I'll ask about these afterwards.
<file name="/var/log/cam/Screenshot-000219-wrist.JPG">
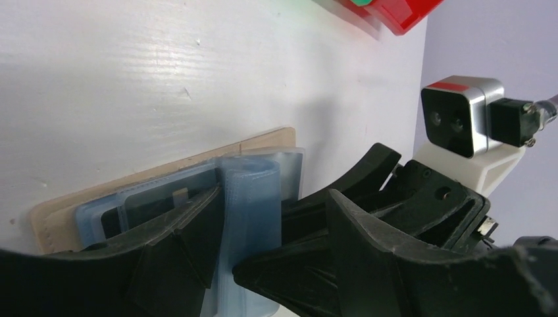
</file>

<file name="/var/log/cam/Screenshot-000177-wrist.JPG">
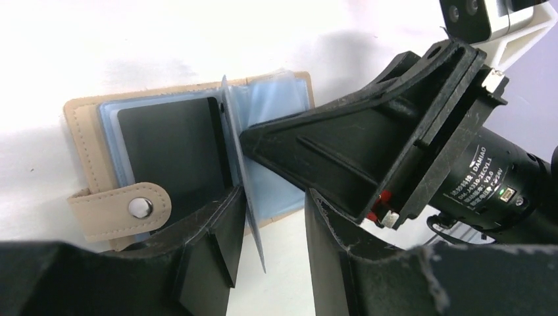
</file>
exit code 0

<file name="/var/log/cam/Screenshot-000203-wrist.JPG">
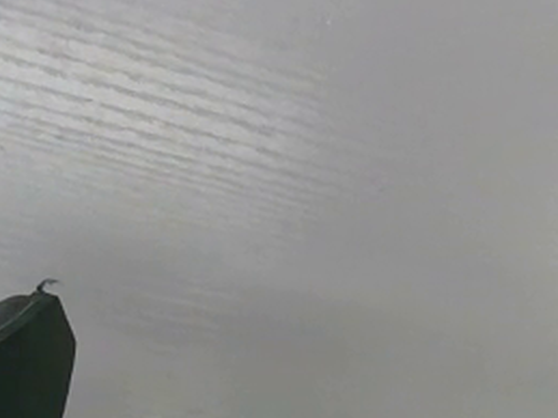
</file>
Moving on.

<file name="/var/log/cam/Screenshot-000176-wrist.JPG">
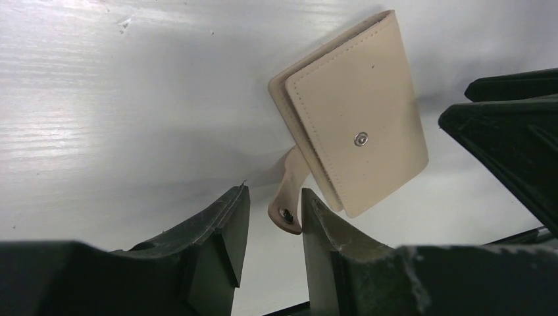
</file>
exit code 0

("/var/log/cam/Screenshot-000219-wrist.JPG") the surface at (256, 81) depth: 18.1 centimeters
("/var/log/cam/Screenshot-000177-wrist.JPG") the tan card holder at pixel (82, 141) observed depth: 13.4 centimeters
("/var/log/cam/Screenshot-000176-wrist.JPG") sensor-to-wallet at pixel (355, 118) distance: 16.0 centimeters
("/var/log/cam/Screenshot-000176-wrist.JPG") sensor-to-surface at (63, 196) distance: 13.0 centimeters
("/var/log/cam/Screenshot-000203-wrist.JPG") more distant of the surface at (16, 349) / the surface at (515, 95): The surface at (515, 95)
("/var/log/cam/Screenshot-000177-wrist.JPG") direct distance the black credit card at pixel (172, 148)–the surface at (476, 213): 17.6 centimeters
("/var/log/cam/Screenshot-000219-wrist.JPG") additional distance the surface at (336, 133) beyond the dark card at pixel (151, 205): 16.2 centimeters
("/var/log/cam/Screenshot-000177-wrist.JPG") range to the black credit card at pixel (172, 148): 15.9 centimeters
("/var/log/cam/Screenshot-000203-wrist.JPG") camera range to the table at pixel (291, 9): 28.4 centimeters
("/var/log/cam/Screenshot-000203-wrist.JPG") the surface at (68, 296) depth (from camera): 27.3 centimeters
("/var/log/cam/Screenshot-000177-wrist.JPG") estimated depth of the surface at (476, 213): 16.2 centimeters
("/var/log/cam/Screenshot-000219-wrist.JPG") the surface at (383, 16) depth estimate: 26.8 centimeters
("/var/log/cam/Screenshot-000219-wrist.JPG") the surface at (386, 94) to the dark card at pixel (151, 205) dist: 36.7 centimeters
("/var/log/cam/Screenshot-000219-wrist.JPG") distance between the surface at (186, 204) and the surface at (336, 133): 20.5 centimeters
